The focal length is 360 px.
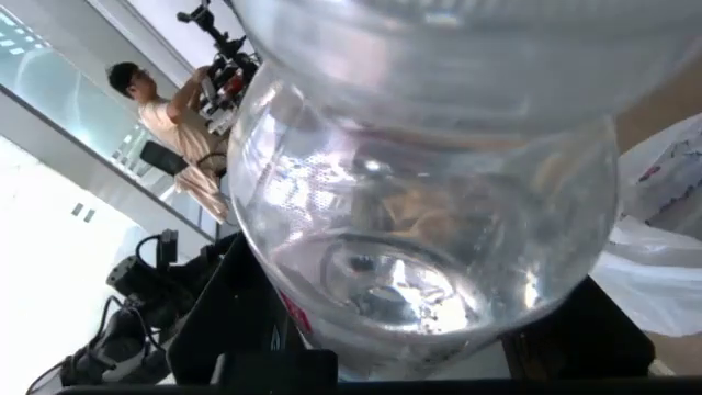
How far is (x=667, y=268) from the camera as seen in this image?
327 millimetres

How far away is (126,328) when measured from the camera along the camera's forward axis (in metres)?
0.561

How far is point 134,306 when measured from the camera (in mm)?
563
